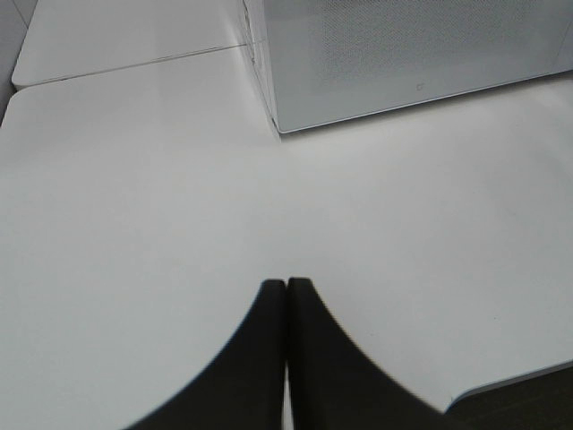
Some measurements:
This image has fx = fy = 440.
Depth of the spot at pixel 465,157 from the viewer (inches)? approximately 19.6 in
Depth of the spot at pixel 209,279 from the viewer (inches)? approximately 16.6 in
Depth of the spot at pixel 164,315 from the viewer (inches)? approximately 15.8 in
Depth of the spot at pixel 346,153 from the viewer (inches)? approximately 20.5 in
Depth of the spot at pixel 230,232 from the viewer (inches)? approximately 18.1 in
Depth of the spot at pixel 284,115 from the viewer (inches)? approximately 20.0 in
